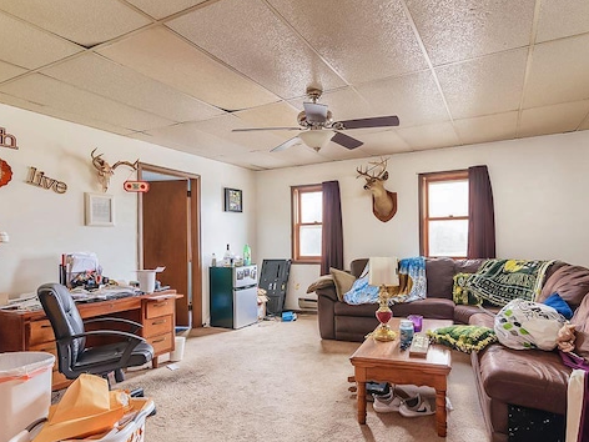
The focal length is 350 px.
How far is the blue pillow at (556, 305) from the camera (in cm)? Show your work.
Opposite edges: (546, 297), (573, 315)
Physical span ≈ 26.2 cm
Apparent span = sqrt((573 - 546)^2 + (315 - 297)^2) = 32 px
Depth = focal length * physical span / apparent span = 350 * 26.2 / 32 = 286.6 cm
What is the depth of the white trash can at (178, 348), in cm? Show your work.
Opposite edges: (181, 335), (175, 362)
Physical span ≈ 28.1 cm
Apparent span = sqrt((181 - 175)^2 + (362 - 335)^2) = 28 px
Depth = focal length * physical span / apparent span = 350 * 28.1 / 28 = 351.2 cm
